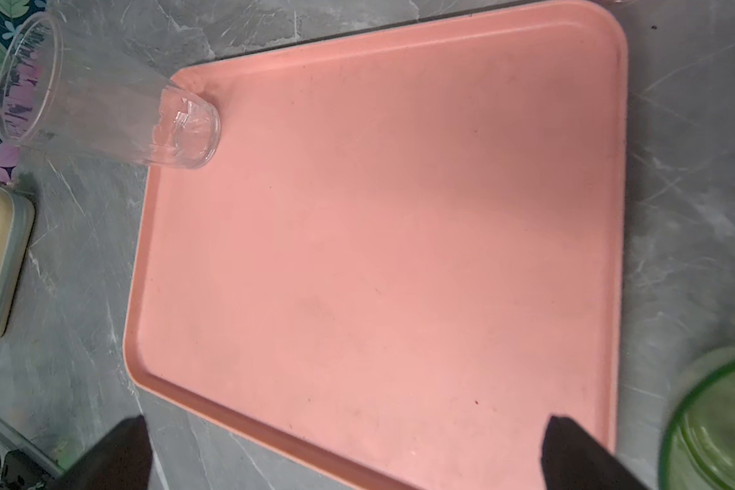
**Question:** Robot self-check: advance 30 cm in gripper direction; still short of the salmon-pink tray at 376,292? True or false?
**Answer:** False.

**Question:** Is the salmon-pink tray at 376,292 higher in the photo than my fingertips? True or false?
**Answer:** True.

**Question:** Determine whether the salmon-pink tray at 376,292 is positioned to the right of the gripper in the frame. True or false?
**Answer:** True.

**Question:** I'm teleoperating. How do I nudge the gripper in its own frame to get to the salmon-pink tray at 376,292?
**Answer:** Right: 2.7 cm, down: 9.0 cm, forward: 16.4 cm.

